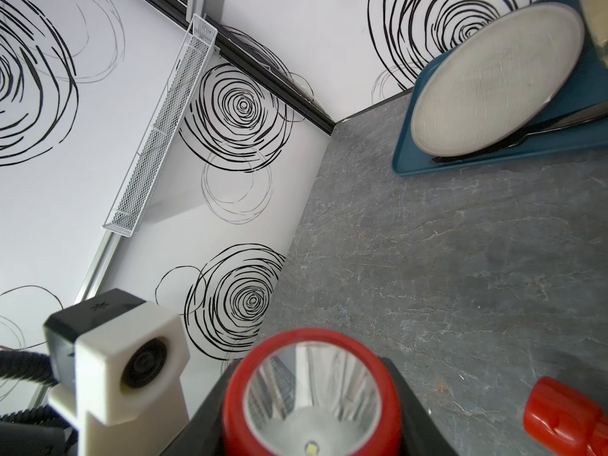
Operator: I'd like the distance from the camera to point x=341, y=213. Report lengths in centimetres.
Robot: 55.7 centimetres.
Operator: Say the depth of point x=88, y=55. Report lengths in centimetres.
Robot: 53.8 centimetres.
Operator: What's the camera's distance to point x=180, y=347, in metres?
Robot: 0.114 metres.
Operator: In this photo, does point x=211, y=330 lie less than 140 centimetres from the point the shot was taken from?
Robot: Yep.
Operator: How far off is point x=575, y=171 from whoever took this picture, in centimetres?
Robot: 24.6 centimetres.
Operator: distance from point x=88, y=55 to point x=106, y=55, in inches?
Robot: 1.2 inches.
